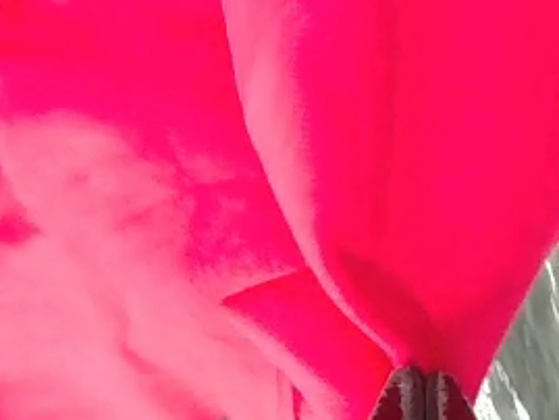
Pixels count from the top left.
### Out of point 555,102 and point 250,404, which one is the farther away?
Point 250,404.

### how much further back is point 71,219 compared to point 501,250
About 12.6 cm.

### How far from the camera would you say point 50,352 is?
About 32.4 cm.

### From the camera, how far is point 185,302?
About 28.7 cm.

### what depth is point 227,389 at
About 30.0 cm.

